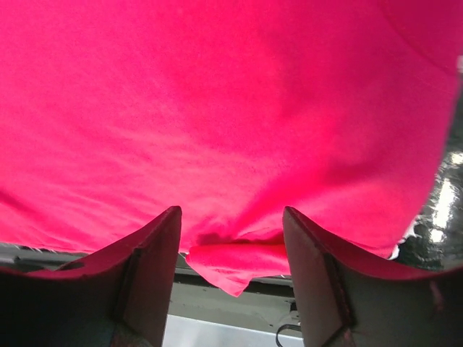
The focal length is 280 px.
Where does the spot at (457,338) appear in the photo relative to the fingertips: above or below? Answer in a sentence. The spot at (457,338) appears below the fingertips in the photo.
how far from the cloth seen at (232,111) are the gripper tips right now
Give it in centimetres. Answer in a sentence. The separation between the fingertips and the cloth measures 5.9 cm.
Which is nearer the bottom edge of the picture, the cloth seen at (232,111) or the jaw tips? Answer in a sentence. The jaw tips are closer to the bottom edge than the cloth seen at (232,111).
